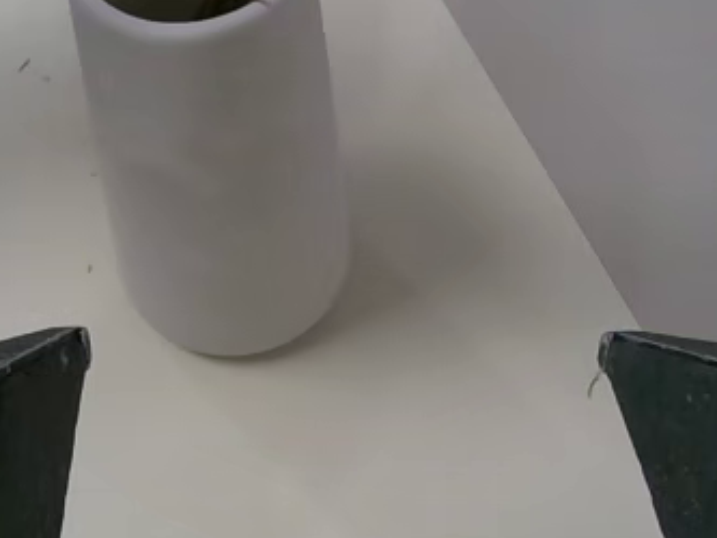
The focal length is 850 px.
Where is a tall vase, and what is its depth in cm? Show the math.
Location: (214, 117)
Opposite edges: (95, 135), (330, 94)
Apparent span = sqrt((330 - 95)**2 + (135 - 94)**2) = 239 px
Physical span ~ 6.3 cm
Distance from the camera = focal length * physical span / apparent span = 850 * 6.3 / 239 = 22.4 cm
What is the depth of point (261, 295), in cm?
26.6
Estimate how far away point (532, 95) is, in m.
0.359
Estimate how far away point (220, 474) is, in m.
0.275
